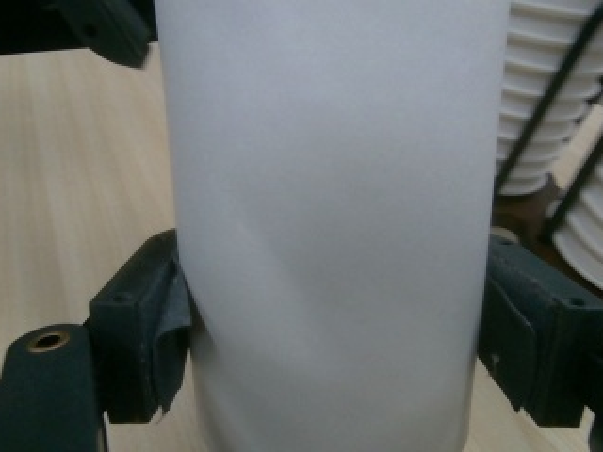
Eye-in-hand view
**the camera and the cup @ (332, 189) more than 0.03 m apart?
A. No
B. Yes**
B

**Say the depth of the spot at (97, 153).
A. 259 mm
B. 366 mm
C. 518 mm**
A

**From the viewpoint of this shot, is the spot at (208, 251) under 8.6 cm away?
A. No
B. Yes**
B

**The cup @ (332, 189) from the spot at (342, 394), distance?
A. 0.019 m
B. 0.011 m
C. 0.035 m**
C

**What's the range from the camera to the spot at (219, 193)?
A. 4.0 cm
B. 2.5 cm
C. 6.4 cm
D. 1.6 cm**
C

